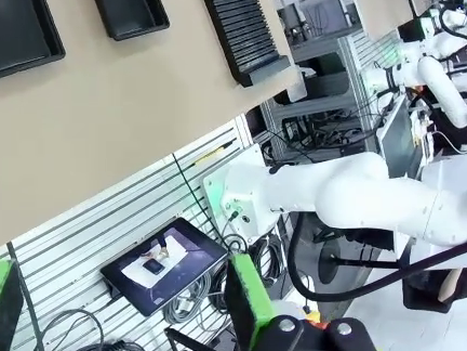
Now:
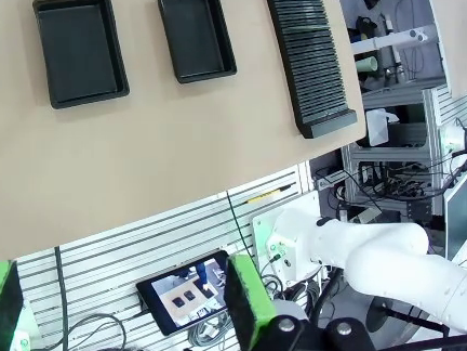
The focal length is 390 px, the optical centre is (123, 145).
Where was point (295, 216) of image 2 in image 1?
[245, 169]
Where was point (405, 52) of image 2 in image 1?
[309, 11]
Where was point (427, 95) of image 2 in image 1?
[343, 43]
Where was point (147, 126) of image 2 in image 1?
[88, 90]
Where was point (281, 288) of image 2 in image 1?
[245, 247]
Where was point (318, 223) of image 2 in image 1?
[271, 171]
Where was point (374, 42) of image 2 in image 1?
[282, 0]
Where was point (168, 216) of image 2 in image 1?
[118, 190]
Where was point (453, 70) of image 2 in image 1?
[366, 14]
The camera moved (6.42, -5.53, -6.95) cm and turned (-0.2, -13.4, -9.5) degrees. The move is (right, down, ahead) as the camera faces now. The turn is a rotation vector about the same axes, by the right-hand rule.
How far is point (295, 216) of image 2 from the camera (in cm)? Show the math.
Match in image 1: (245, 169)
Lens distortion: too large to triangulate
Depth ~ 94.0 cm
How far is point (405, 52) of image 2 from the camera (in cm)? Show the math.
Match in image 1: (309, 11)
Lens distortion: too large to triangulate
Depth ~ 239.9 cm
